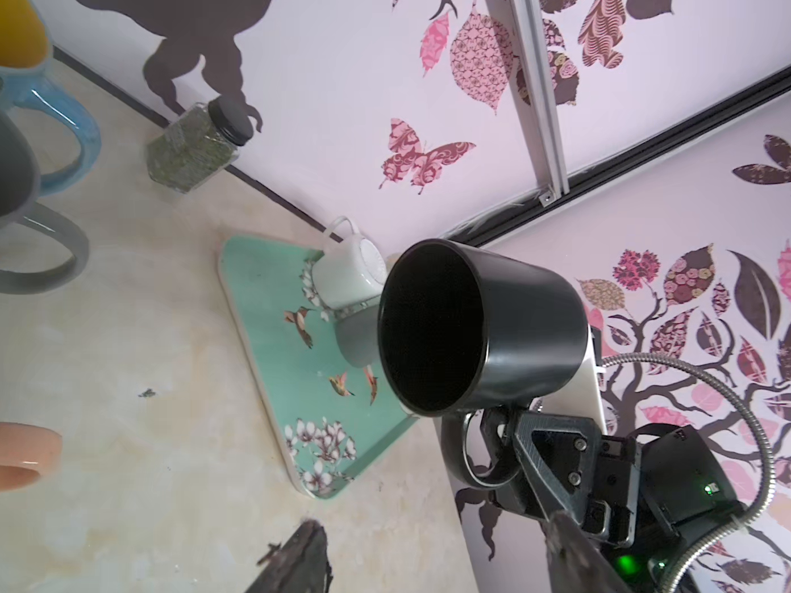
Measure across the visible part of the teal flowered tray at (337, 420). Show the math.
Real size ≈ 32.0 cm
Edge pixels: (232, 237), (364, 469)
Apparent size = sqrt((364 - 232)^2 + (469 - 237)^2) = 267 px
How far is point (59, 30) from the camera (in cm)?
36.0
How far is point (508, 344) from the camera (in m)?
0.17
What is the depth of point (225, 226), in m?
0.46
